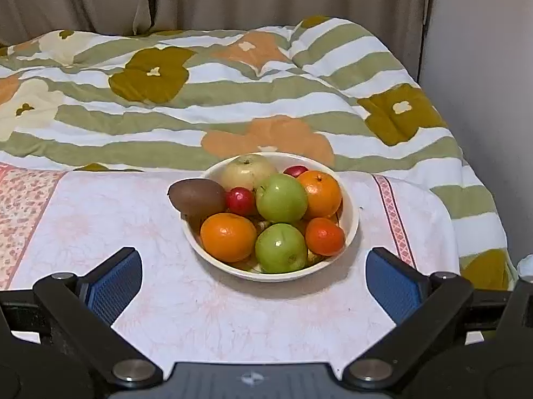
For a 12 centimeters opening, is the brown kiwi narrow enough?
Yes
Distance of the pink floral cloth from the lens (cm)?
46.0 centimeters
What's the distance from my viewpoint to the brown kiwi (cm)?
42.4 centimeters
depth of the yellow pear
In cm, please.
45.0 centimeters
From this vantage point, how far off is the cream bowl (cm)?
41.0 centimeters
